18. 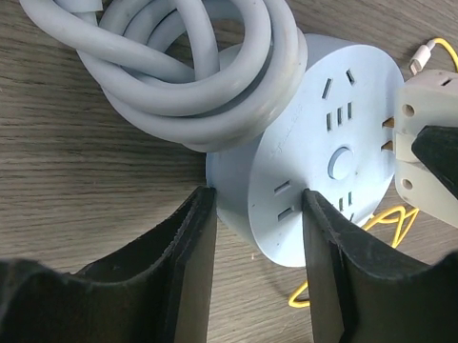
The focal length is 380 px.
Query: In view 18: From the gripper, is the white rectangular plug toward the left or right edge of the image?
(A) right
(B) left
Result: A
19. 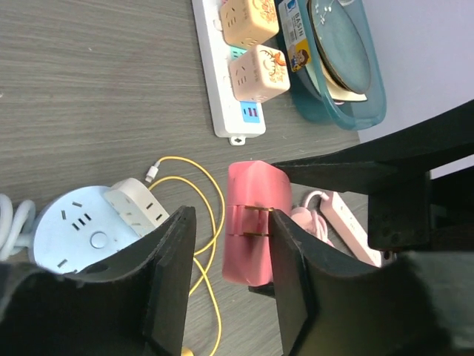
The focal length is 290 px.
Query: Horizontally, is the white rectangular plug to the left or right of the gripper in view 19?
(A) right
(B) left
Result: A
